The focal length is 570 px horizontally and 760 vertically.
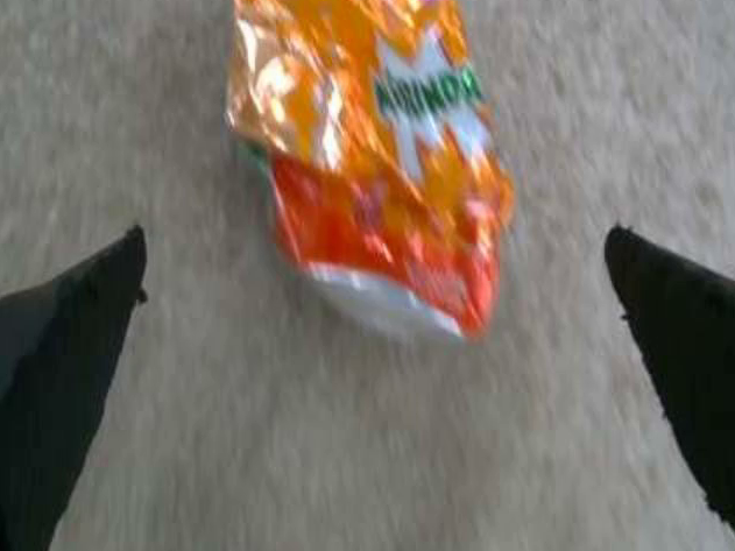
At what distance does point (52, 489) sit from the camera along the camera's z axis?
0.087 meters

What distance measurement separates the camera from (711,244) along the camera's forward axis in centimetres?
28.9

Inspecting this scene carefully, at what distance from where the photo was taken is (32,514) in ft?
0.264

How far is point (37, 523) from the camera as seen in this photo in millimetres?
82

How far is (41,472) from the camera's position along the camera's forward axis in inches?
3.28

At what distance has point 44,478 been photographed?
0.277 feet

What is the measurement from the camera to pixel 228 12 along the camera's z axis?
179 mm
